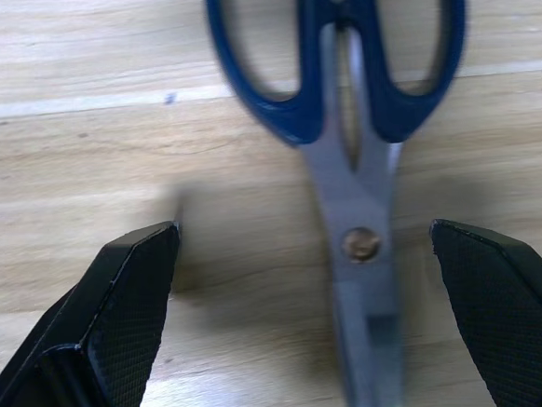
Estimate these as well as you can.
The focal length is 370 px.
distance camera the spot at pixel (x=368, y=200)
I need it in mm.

about 105 mm

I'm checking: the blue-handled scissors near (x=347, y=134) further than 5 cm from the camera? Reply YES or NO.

YES

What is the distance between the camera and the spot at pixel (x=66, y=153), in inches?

about 4.4 in

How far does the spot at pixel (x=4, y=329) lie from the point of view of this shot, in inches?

about 4.1 in

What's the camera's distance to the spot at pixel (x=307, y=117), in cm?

about 10.5 cm

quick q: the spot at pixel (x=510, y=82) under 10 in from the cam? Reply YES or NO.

YES

